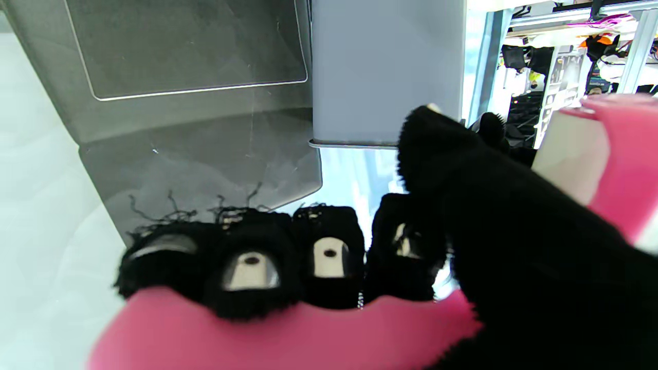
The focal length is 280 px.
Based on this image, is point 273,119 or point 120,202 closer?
point 120,202

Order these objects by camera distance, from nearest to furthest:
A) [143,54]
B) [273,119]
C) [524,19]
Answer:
[143,54] < [273,119] < [524,19]

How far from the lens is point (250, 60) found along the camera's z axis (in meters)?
0.452

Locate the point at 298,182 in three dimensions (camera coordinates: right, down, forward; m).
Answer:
(-0.042, -0.013, 0.539)

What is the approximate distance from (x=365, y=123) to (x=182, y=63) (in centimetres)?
27.1

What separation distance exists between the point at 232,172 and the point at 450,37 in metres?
0.356

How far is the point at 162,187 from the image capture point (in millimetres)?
391

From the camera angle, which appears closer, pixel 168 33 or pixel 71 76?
pixel 71 76

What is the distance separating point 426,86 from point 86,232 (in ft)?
1.525

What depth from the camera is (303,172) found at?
544 millimetres

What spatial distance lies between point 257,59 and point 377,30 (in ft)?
0.662

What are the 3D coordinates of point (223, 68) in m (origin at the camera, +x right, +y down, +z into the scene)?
(-0.148, -0.184, 0.428)

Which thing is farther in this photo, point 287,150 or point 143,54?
point 287,150

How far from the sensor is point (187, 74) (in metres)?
0.398

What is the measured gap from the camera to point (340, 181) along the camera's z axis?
60.0cm

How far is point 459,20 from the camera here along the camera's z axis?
0.323 m

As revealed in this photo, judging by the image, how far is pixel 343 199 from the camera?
605 mm

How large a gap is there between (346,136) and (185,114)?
0.774 ft

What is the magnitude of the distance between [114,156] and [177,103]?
10.7 cm

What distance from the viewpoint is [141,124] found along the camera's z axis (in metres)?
0.369

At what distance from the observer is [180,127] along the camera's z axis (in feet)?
1.309

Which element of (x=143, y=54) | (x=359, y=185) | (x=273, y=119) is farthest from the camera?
(x=359, y=185)

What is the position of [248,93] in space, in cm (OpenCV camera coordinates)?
(-11.8, -15.5, 45.6)
